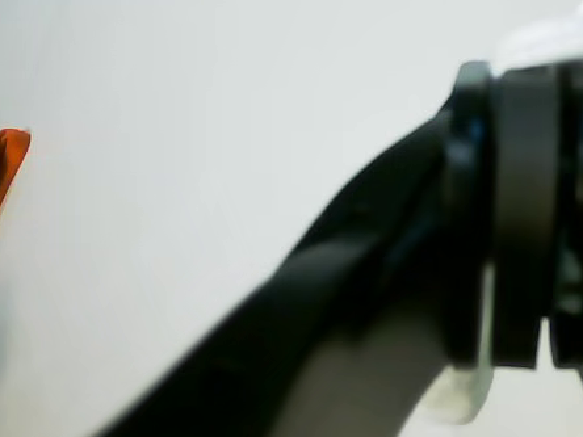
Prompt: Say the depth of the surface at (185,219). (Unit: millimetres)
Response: 369 millimetres

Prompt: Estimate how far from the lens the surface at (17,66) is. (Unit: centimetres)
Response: 54 centimetres

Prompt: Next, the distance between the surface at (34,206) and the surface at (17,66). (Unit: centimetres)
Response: 12 centimetres

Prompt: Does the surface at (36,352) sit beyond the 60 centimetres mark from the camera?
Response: no

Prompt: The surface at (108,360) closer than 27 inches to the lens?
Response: yes

